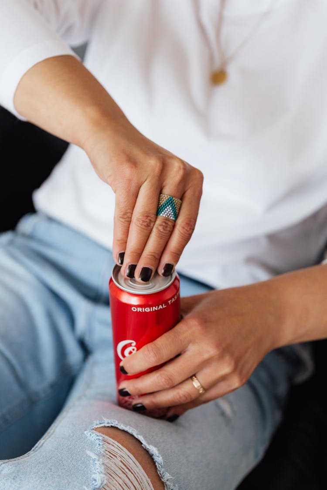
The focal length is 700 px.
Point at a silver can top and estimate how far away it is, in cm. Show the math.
Pixel: (141, 286)
Opposite edges: (112, 279), (170, 284)
Size in the image = √((170 − 112)² + (284 − 279)²) = 58 px
Physical size ≈ 4.9 cm
Depth = focal length × physical size ÷ size in the image = 700 × 4.9 ÷ 58 = 59.1 cm
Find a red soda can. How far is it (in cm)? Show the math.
Pixel: (141, 319)
Opposite edges: (126, 407), (156, 272)
Size in the image = √((156 − 126)² + (407 − 272)²) = 138 px
Physical size ≈ 11.8 cm
Depth = focal length × physical size ÷ size in the image = 700 × 11.8 ÷ 138 = 59.9 cm
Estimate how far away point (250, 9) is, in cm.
77.4
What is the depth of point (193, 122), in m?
0.755
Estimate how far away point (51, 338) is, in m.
0.758
